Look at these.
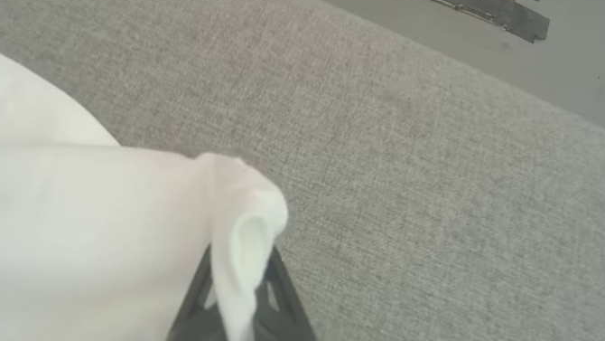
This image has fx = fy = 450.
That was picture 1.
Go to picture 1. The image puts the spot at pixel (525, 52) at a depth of 60 cm.
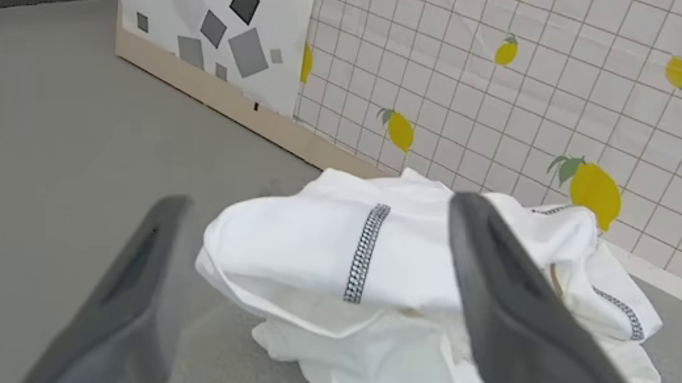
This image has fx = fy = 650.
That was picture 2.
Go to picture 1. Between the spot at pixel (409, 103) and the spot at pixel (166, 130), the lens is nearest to the spot at pixel (166, 130).
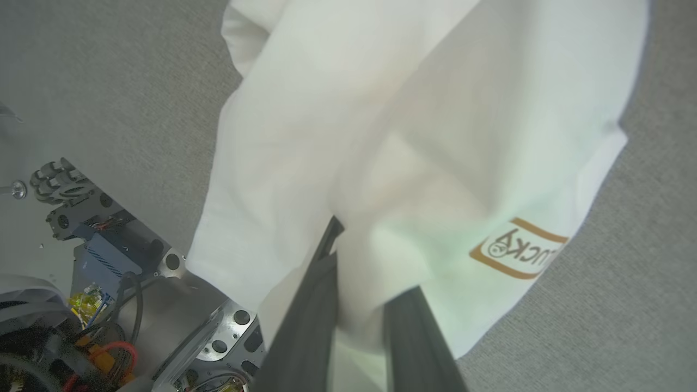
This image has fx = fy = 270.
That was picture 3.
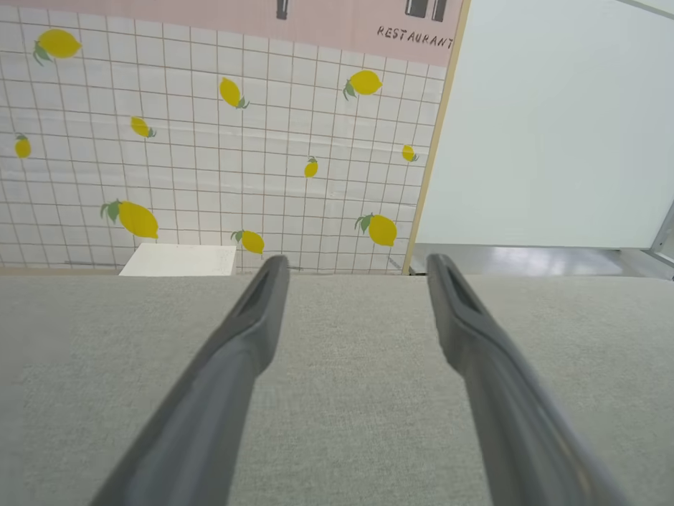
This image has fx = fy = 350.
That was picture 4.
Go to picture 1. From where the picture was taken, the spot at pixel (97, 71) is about 13 cm away.
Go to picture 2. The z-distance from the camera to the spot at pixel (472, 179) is 109 cm.
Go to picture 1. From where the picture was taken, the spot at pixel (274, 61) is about 15 cm away.
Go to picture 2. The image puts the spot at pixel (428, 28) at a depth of 106 cm.
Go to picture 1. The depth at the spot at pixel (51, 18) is 13 cm.
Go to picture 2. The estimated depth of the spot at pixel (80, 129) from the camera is 122 cm.
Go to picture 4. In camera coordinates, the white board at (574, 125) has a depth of 106 cm.
